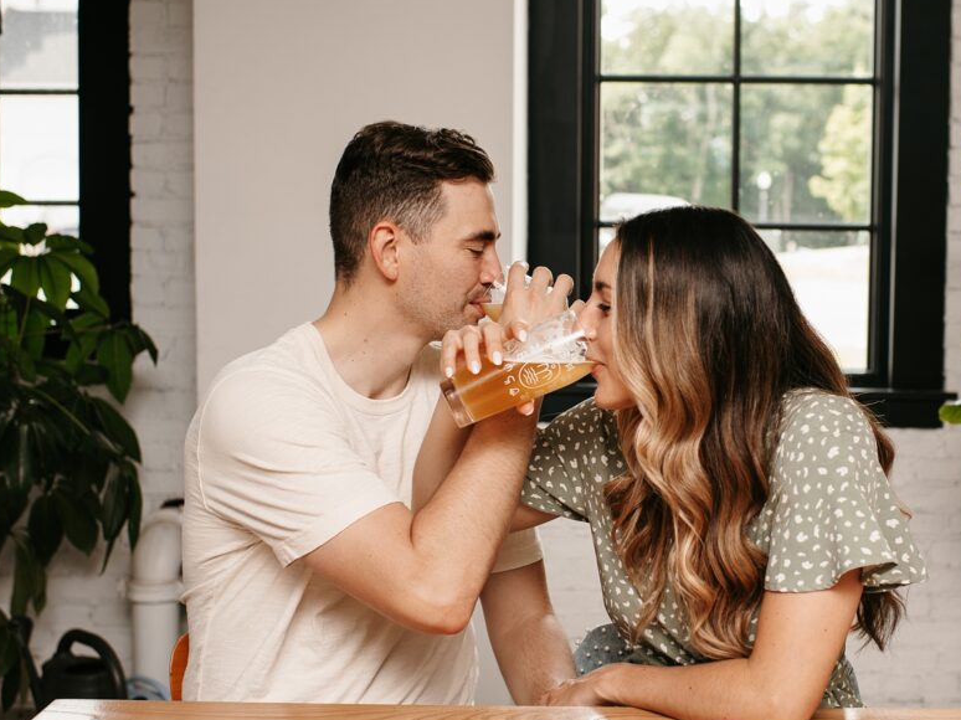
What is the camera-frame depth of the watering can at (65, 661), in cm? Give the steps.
Opposite edges: (28, 665), (122, 665)
Actual span across the line of sight: about 21.1 cm
Span in the image = 122 - 28 = 94 px
Focal length: about 1260 px
Depth = focal length * actual span / span in the image = 1260 * 21.1 / 94 = 282.8 cm
